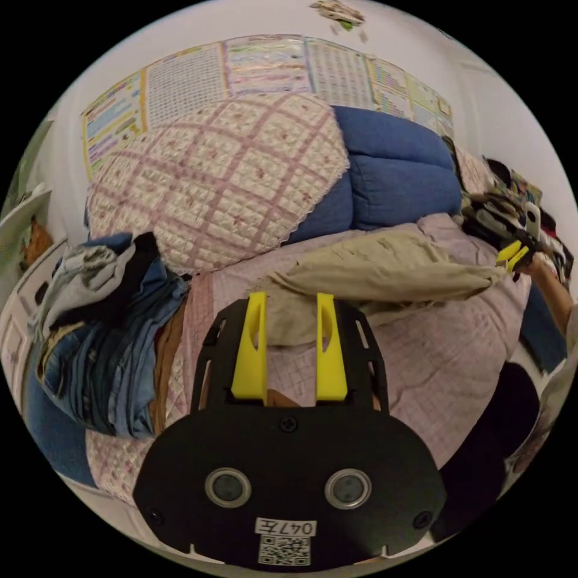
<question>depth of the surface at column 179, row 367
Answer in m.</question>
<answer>0.458m.</answer>
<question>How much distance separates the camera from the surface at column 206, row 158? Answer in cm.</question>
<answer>58.5cm.</answer>
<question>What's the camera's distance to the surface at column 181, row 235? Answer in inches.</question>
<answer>26.3in.</answer>
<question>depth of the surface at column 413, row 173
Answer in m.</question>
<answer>0.921m.</answer>
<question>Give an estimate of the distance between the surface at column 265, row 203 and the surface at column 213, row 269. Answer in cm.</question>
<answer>42.2cm.</answer>
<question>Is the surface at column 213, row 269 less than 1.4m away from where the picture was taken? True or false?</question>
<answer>True.</answer>
